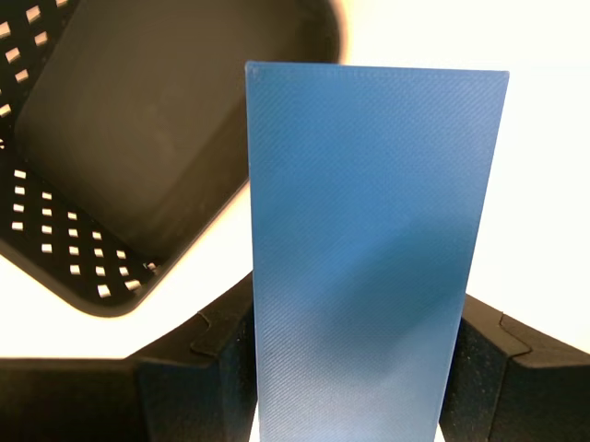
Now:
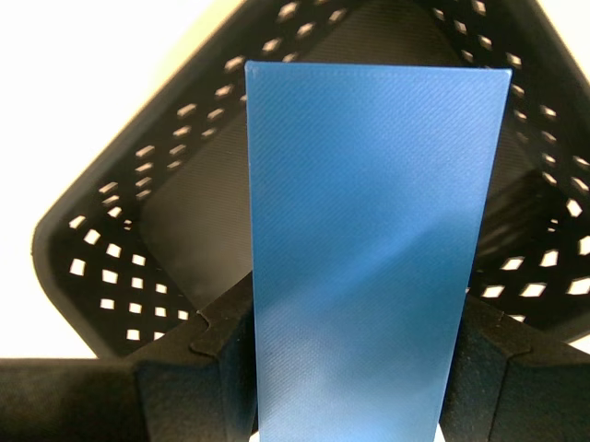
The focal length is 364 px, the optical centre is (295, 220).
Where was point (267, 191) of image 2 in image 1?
moved
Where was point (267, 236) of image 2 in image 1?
moved
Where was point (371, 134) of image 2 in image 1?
moved
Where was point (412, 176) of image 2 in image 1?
moved
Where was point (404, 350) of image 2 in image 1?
moved
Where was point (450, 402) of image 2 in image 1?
on the gripper
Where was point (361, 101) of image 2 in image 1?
moved
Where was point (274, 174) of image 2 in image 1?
moved
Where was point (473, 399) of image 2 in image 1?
on the gripper
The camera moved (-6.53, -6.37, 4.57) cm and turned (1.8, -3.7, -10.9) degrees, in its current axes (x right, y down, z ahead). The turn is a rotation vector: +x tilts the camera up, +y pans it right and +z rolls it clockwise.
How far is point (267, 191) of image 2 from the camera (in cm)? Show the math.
Same point in image 1: it moved, so can't triangulate
Depth ~ 6.4 cm
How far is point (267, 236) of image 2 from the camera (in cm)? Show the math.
Same point in image 1: it moved, so can't triangulate
Depth ~ 6.7 cm
